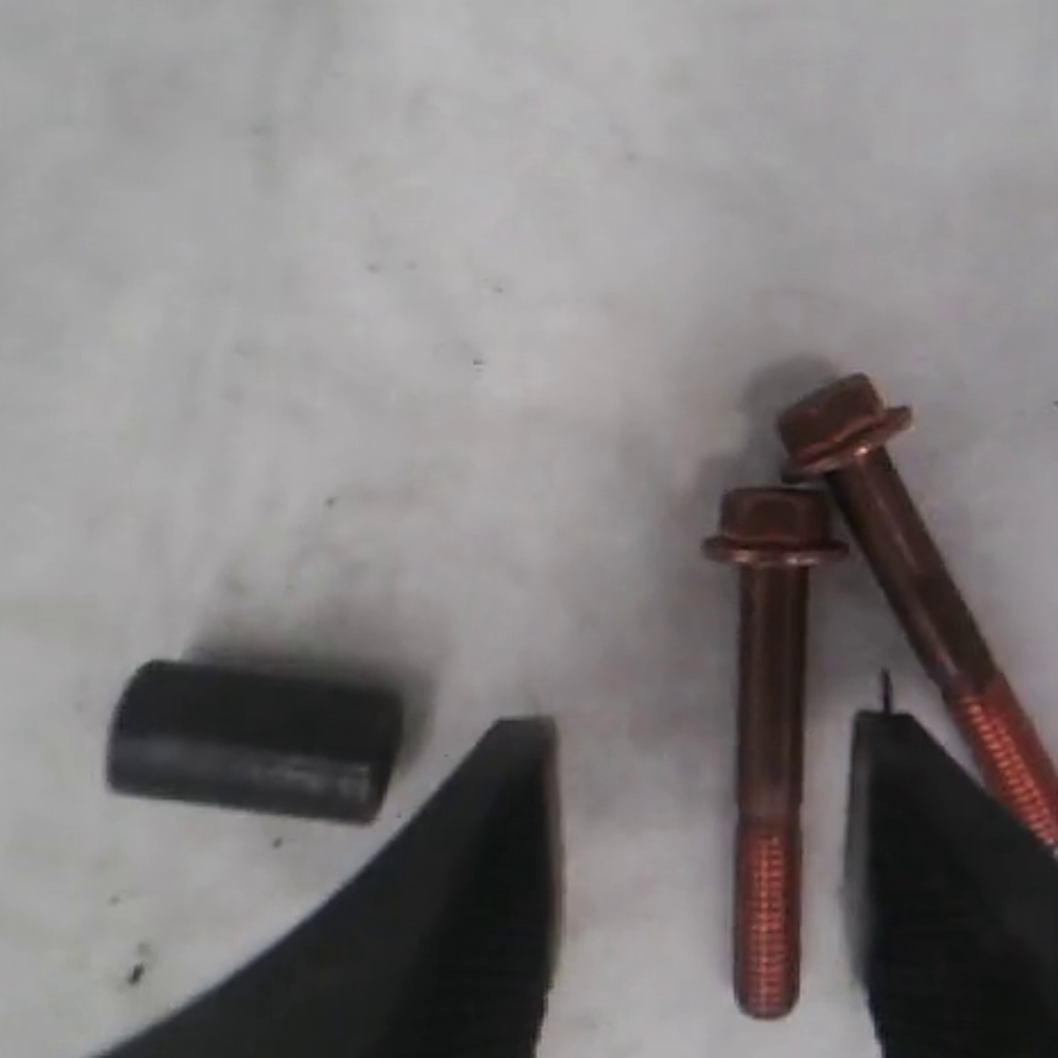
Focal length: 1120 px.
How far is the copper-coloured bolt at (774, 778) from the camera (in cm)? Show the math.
Real span ≈ 8.2 cm
Edges: (774, 488), (774, 1016)
Span in pixels = 1016 - 488 = 528 px
Depth = focal length * real span / span in pixels = 1120 * 8.2 / 528 = 17.4 cm
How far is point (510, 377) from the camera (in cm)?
18.0
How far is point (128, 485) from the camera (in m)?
0.173
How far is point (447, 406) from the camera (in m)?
0.179
